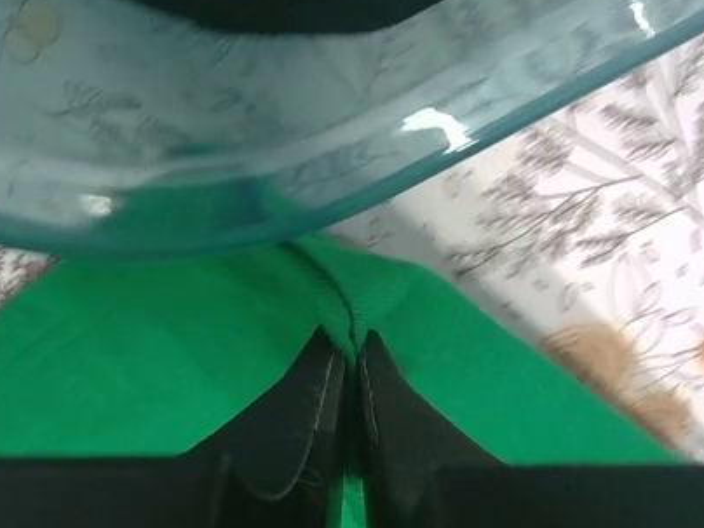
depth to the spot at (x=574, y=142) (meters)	0.195
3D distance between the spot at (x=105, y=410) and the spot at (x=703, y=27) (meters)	0.192
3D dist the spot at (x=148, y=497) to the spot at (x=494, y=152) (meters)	0.173
